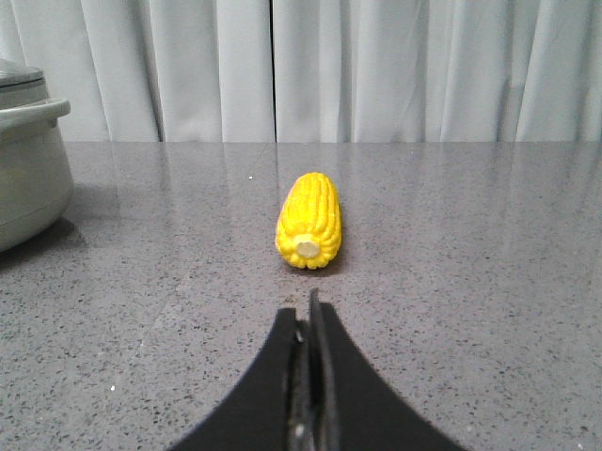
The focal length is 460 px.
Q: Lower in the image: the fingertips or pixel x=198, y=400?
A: pixel x=198, y=400
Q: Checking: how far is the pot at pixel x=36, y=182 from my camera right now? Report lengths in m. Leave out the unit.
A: 0.387
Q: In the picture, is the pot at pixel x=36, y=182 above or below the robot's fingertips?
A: above
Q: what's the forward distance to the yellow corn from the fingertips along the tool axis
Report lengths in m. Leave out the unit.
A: 0.218
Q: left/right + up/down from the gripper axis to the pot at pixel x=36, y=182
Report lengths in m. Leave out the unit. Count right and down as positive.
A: [-0.222, 0.040]
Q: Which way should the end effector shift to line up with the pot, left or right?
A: left
